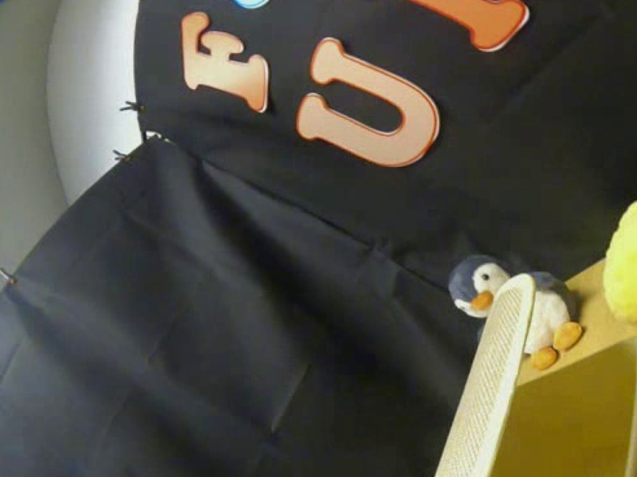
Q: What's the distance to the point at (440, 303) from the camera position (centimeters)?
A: Depth: 108.5 centimeters.
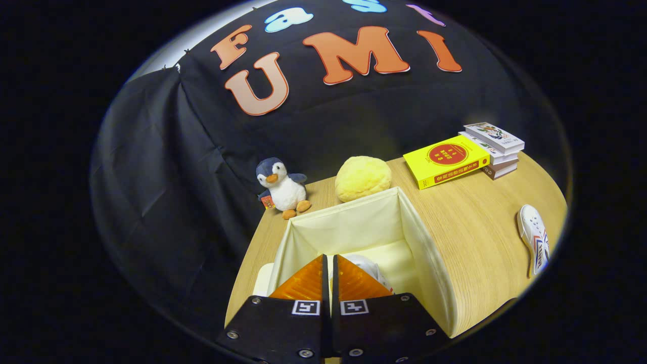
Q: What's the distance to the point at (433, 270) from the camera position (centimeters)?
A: Depth: 12.5 centimeters.
